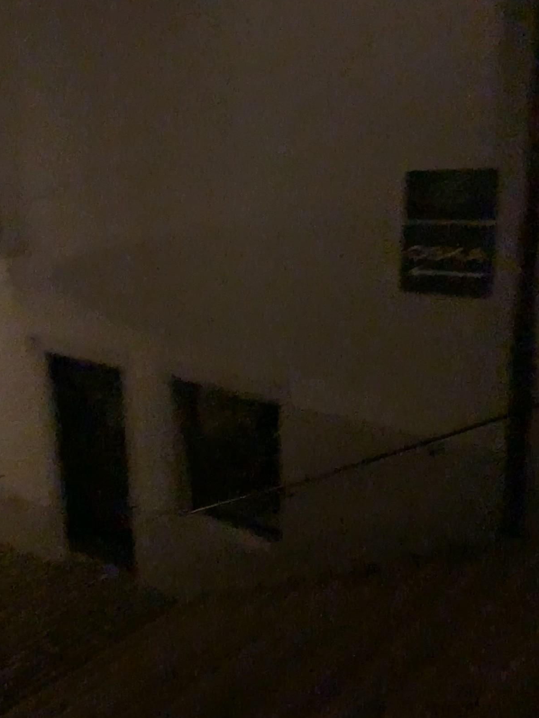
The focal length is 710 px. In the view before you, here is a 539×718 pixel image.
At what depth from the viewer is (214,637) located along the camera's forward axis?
4.65 metres

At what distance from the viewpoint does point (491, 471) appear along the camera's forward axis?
430 centimetres

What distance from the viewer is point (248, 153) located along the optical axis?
4.92m

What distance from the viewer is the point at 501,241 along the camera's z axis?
3916 millimetres

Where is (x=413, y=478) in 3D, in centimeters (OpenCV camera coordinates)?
(94, 78, 465)

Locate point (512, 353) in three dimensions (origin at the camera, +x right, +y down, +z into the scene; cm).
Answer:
(134, -3, 397)

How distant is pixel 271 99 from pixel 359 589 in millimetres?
3189

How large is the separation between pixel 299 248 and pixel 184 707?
2.86m

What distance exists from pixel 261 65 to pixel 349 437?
2537mm

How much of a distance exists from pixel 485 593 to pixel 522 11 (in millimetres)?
2931

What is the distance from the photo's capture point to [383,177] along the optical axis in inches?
169

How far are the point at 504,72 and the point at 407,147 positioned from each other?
0.65 meters

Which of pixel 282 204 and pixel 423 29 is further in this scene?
pixel 282 204

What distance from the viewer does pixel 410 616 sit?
3.66m

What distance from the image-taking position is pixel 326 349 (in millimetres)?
4887

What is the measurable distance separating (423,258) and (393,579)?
1.99 m

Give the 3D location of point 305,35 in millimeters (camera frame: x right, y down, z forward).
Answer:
(222, -1982, 4404)

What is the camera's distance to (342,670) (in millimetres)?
3271

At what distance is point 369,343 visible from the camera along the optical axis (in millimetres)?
4636
